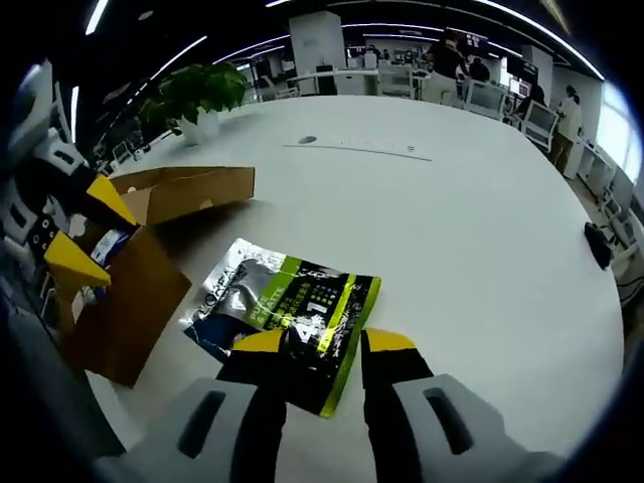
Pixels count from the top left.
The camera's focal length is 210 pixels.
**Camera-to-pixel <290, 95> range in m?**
Around 3.177 m.

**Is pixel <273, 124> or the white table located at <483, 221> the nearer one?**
The white table located at <483, 221> is nearer.

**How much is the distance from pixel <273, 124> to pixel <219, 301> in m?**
That's roughly 0.558 m.

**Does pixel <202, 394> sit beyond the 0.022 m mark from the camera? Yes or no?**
Yes.

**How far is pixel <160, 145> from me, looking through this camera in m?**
It's 0.845 m away.

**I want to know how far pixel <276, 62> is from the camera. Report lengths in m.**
Roughly 4.065 m from the viewpoint.

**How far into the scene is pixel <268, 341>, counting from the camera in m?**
I'd estimate 0.090 m.

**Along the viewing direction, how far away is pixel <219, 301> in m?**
Roughly 0.179 m.

